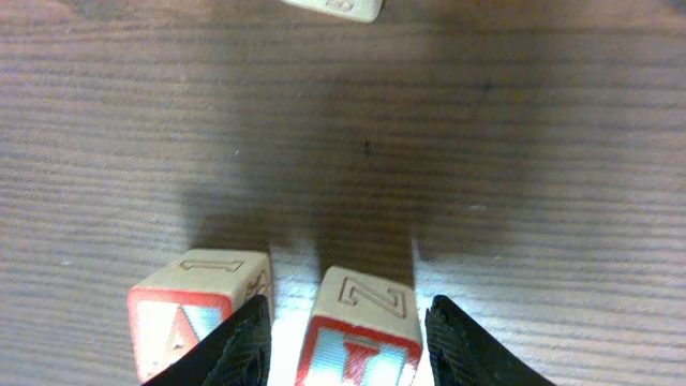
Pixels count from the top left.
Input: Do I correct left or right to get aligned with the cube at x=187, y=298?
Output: left
